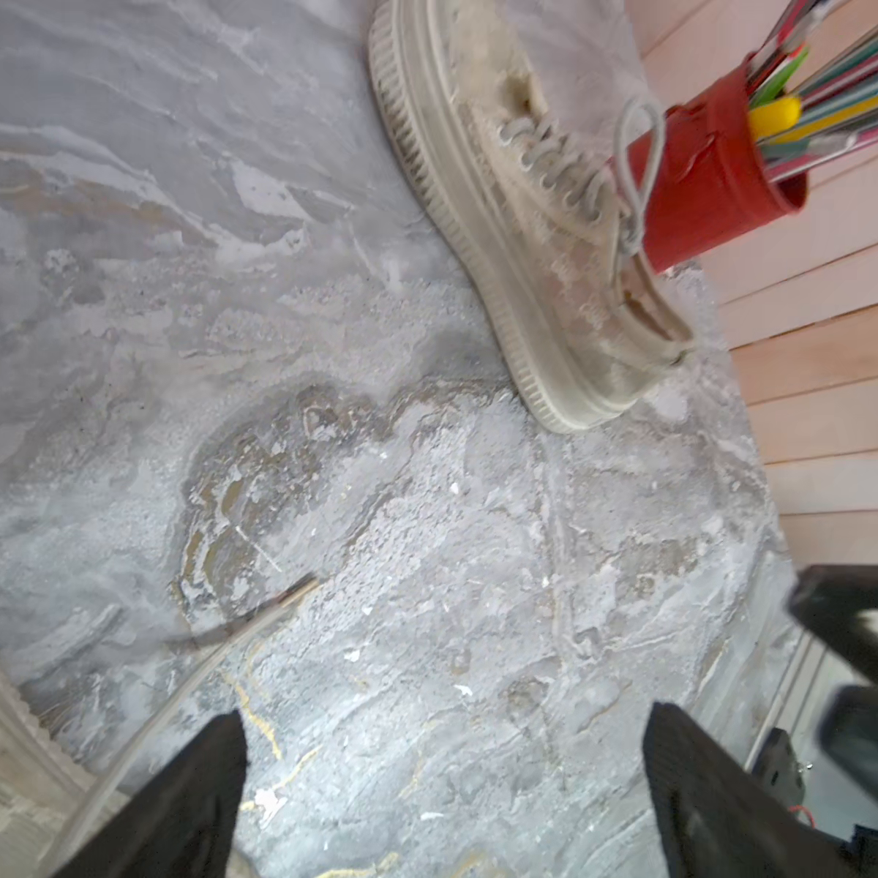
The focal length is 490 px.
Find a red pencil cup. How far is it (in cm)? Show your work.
Location: (715, 196)
Endpoints: (668, 111), (737, 235)
Span in the image = sqrt((737 - 668)^2 + (235 - 111)^2) = 142 px
True span ≈ 8.6 cm
Depth = focal length * true span / span in the image = 490 * 8.6 / 142 = 29.7 cm
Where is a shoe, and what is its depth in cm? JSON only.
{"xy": [535, 221], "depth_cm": 25.0}
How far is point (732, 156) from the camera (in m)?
0.290
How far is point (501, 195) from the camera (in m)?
0.247
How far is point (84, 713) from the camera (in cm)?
16.5
